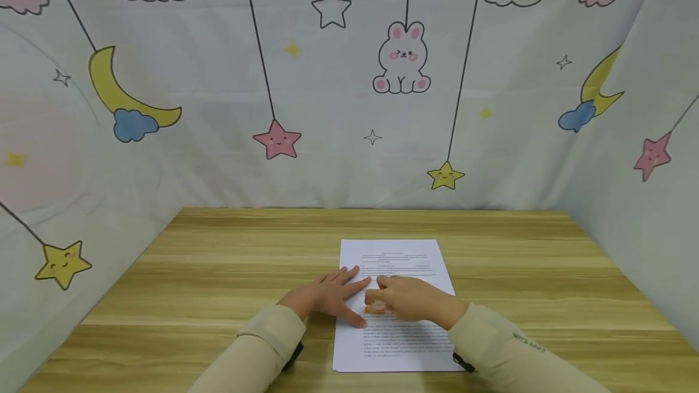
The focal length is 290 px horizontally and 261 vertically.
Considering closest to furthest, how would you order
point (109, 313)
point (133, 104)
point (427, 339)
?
point (427, 339) < point (109, 313) < point (133, 104)

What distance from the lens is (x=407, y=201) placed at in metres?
0.769

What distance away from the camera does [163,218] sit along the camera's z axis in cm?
70.8

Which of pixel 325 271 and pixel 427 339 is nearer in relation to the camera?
pixel 427 339

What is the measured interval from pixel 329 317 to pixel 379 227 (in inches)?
11.29

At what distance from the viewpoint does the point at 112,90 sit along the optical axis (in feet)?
1.922

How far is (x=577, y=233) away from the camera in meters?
0.669

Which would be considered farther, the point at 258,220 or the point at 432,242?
the point at 258,220

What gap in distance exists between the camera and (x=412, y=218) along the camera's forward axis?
29.60 inches

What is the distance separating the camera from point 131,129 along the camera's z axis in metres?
0.627

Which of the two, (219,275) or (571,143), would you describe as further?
(571,143)

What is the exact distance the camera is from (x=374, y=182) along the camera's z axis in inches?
29.09

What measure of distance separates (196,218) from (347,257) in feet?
1.331

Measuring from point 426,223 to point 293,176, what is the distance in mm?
356

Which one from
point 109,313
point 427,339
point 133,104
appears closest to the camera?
point 427,339

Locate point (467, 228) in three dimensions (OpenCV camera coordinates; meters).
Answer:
(0.287, 0.087, 0.700)

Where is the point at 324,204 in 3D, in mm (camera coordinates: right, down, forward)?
(-65, 24, 777)

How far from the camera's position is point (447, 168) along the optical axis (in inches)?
28.11

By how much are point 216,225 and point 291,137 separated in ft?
0.991

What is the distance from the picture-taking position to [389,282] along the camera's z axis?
0.463 meters

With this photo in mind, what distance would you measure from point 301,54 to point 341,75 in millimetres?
85

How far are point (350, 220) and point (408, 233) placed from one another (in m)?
0.150

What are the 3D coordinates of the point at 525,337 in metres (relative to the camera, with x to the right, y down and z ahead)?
(0.205, 0.183, 0.331)
